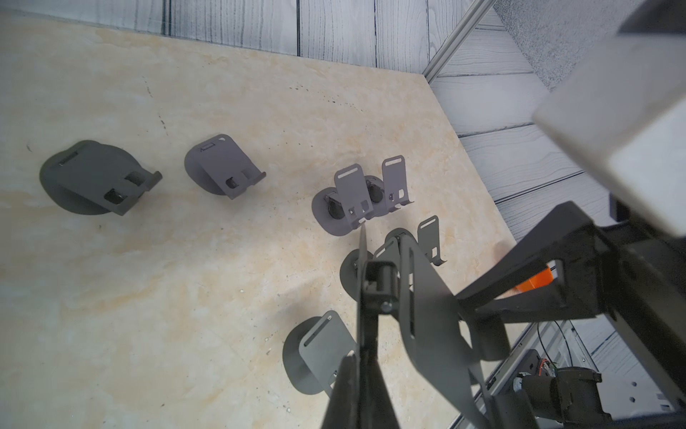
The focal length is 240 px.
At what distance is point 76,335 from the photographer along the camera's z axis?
8.62 inches

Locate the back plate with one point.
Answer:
(427, 296)

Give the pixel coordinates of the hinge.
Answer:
[381, 282]

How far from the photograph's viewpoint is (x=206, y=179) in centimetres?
32.1

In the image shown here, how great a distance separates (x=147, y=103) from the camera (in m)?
0.319

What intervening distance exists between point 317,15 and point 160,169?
418mm

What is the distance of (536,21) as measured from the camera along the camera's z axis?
55.6 cm

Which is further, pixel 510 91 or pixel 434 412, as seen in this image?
pixel 510 91

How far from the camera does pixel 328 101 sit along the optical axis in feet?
1.604

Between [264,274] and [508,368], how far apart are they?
47.2 centimetres

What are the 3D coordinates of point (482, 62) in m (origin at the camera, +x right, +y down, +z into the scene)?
(0.352, -0.416, 0.645)

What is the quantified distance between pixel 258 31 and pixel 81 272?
1.466 feet

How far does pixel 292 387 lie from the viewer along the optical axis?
0.286m

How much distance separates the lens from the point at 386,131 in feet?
1.793

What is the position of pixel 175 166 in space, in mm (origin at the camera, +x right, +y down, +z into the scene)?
(-227, -73, 309)

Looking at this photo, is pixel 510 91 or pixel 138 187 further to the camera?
pixel 510 91

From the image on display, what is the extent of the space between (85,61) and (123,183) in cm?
17.7

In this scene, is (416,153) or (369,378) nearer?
(369,378)

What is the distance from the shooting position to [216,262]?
11.56 inches
